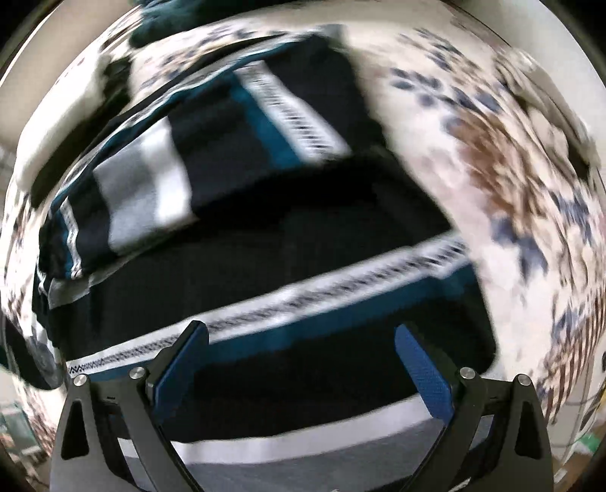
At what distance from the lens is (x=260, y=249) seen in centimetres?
17.9

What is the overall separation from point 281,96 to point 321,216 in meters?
0.122

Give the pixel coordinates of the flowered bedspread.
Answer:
(511, 163)

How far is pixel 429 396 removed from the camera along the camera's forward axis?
70mm

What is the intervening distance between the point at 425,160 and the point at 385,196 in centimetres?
7.3

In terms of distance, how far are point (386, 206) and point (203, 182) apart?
146mm

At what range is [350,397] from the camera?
151 mm

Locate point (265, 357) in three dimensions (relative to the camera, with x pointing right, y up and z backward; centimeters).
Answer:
(-2.6, -7.6, -16.4)

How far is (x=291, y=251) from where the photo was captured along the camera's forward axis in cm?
17.5

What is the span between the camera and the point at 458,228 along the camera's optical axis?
0.550ft

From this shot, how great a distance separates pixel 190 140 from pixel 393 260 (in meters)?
0.209

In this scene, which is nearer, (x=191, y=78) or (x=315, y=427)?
(x=315, y=427)

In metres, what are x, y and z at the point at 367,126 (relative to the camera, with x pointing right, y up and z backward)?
(0.051, 0.099, -0.156)

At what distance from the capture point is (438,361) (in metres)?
0.072

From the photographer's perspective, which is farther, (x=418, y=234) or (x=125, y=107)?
(x=125, y=107)

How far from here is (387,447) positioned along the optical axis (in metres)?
0.138

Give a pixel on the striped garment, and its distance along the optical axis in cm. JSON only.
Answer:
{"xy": [265, 242], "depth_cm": 17.9}

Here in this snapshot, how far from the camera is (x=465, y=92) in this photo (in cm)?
18.9
